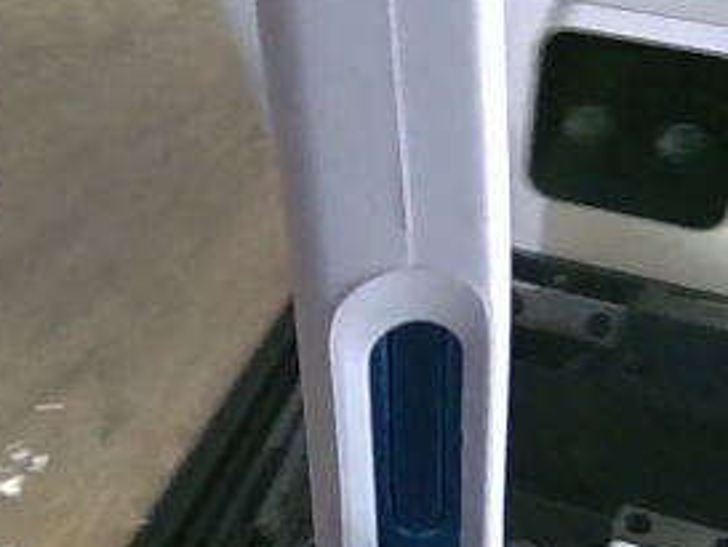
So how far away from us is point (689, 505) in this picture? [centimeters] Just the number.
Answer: 22.8
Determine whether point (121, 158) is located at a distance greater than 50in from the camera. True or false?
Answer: False
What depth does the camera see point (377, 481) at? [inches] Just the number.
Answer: 2.8
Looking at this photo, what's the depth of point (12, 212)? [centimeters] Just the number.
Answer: 43.3
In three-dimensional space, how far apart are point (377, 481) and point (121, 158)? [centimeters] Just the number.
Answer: 47.9
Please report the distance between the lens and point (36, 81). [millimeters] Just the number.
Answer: 468
